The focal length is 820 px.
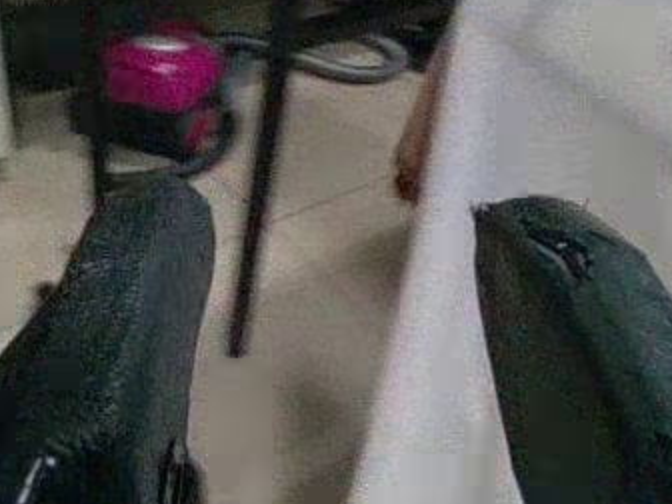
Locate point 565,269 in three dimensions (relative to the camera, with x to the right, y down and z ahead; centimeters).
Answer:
(2.1, 0.1, 7.8)

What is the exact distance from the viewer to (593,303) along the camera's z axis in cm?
7.4

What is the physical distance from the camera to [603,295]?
7.5 centimetres

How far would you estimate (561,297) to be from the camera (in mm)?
77

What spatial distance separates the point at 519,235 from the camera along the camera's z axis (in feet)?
0.283

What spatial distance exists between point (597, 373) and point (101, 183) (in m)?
0.779

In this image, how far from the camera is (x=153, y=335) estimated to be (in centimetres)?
7.0

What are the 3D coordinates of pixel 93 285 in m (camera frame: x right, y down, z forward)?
(-0.022, 0.003, 0.071)

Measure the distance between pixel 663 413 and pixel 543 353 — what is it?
18mm

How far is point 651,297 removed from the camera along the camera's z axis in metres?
0.075

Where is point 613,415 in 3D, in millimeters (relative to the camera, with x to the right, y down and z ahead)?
(22, 13, 68)

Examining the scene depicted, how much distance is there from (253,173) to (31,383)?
83.5 centimetres

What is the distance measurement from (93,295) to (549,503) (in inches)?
1.88

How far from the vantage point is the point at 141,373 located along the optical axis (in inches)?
2.63

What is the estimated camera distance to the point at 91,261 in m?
0.074

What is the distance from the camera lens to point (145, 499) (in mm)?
68
